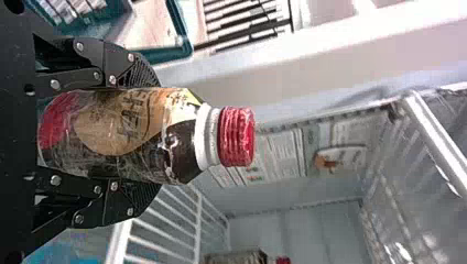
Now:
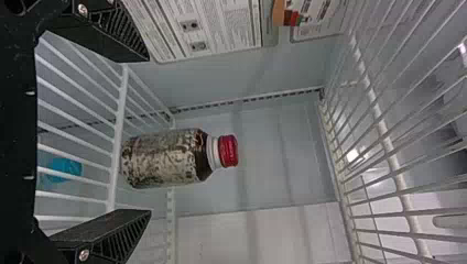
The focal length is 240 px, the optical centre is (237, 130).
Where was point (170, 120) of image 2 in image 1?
[225, 224]
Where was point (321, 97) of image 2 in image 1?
[360, 205]
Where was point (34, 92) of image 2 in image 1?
on the gripper
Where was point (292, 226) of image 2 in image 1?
out of view
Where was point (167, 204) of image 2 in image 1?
out of view
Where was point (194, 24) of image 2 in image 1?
[255, 169]
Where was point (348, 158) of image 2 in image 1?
out of view
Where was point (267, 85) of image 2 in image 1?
[310, 197]
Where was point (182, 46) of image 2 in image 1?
[243, 179]
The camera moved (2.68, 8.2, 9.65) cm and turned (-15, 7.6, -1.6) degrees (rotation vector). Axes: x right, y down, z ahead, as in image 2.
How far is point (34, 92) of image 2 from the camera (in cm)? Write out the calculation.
In image 1: it moves with the camera, so can't triangulate
Estimated depth ≈ 7.6 cm
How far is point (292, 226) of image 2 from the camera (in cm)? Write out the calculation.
In image 1: out of view, so can't triangulate
Estimated depth ≈ 36.7 cm
